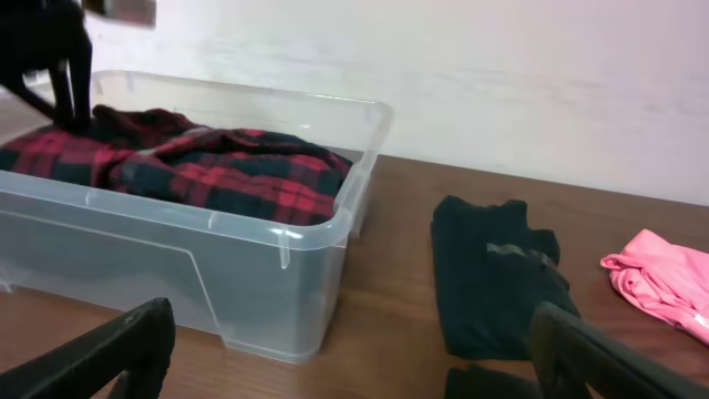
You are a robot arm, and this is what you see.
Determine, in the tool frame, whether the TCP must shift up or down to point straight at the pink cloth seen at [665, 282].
Down.
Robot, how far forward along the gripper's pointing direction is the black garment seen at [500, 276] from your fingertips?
19.2cm.
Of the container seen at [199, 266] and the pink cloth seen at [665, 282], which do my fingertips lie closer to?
The container.
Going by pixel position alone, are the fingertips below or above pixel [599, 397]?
Above.
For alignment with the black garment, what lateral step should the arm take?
13.2cm to the right.
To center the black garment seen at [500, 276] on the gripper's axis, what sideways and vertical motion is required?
13.2cm to the right, 12.6cm down.
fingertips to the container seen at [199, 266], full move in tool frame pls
9.7cm to the left, 6.3cm down, 11.6cm forward.
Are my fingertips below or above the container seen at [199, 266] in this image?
Below.
